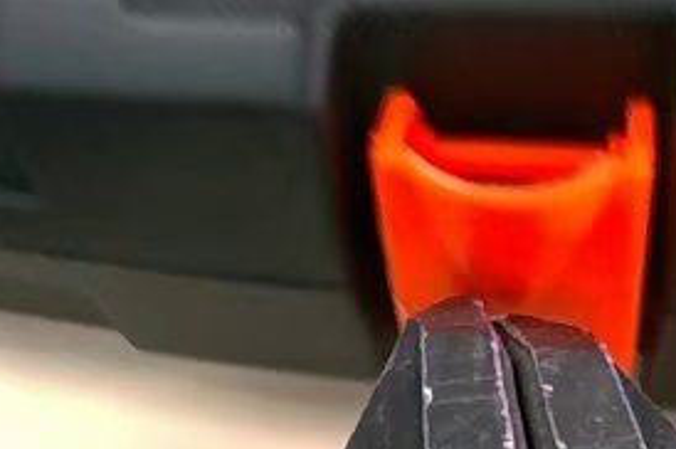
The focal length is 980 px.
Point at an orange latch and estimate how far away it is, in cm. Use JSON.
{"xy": [511, 213], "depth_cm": 8.6}
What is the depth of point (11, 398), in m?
0.158
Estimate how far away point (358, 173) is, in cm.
10.9
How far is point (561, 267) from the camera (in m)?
0.094
